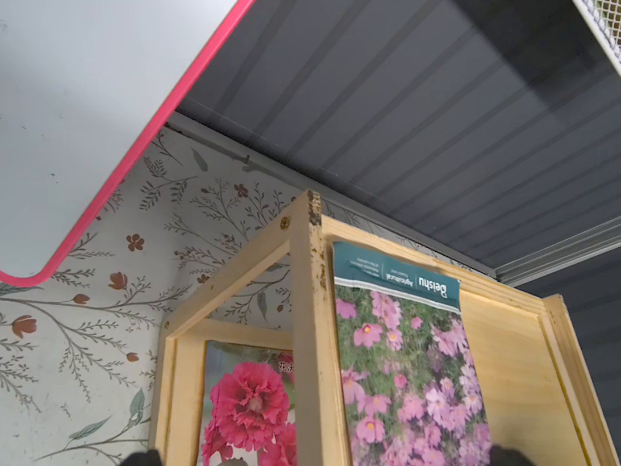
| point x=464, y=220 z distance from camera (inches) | 27.3 |
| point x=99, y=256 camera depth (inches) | 13.5 |
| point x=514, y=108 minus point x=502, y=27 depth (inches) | 3.3 |
